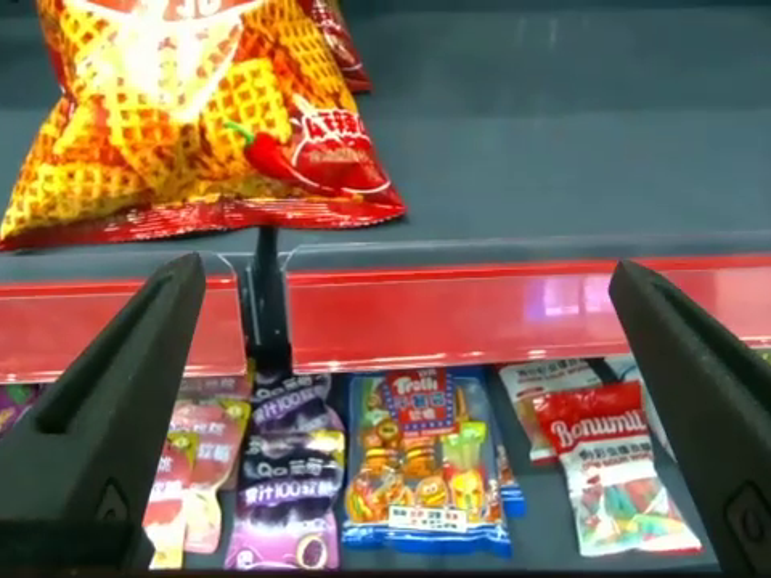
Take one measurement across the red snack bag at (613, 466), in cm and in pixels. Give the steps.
Real span ≈ 14.6 cm
Edge pixels: (589, 389), (640, 549)
Span in the image = sqrt((640 - 589)^2 + (549 - 389)^2) = 168 px
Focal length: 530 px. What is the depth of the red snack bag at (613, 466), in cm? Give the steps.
Distance = focal length * real span / span in the image = 530 * 14.6 / 168 = 46.1 cm
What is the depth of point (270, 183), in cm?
18.4
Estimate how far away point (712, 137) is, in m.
0.244
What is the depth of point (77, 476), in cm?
6.9
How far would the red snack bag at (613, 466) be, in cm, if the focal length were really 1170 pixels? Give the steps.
Distance = focal length * real span / span in the image = 1170 * 14.6 / 168 = 101.7 cm
